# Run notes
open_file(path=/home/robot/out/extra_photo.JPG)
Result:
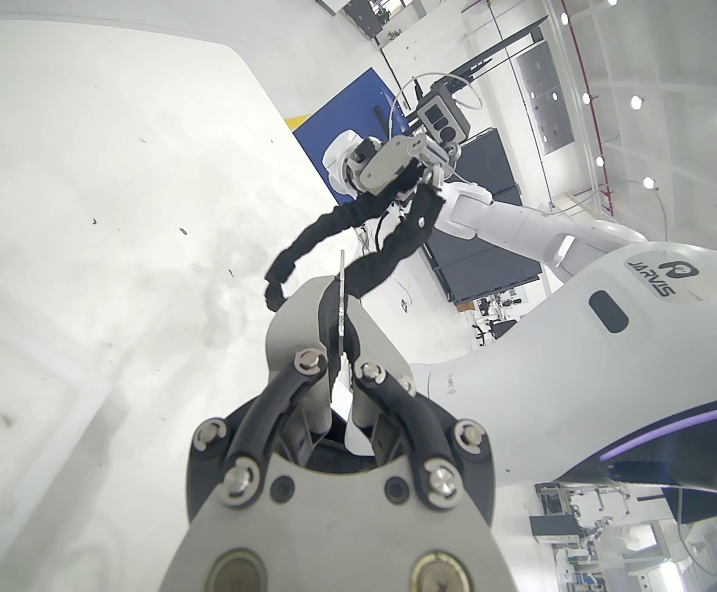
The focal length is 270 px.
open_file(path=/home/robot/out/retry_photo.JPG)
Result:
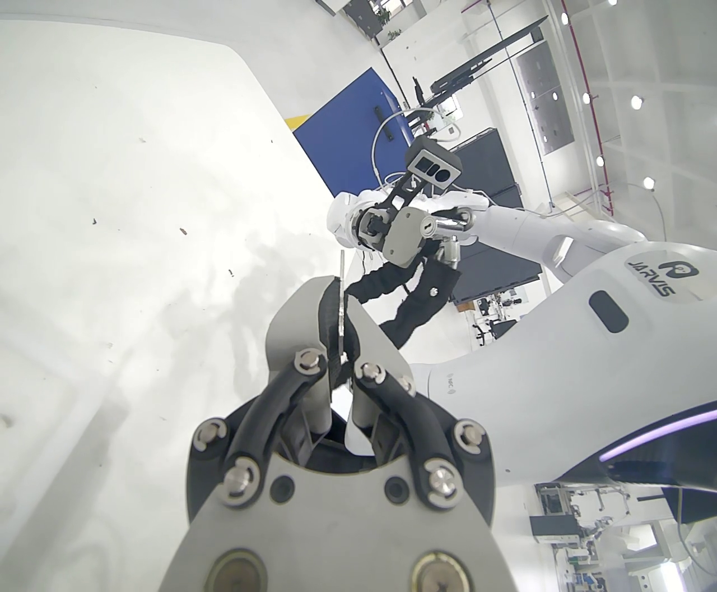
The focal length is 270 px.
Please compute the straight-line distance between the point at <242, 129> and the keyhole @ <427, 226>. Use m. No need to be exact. around 0.50 meters
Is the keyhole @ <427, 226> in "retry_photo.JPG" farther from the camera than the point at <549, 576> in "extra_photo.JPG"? no
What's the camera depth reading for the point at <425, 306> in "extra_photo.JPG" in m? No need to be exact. around 3.92 meters
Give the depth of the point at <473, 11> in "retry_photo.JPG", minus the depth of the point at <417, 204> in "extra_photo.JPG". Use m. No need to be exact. 3.97 meters
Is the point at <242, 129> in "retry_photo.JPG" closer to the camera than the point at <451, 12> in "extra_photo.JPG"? yes
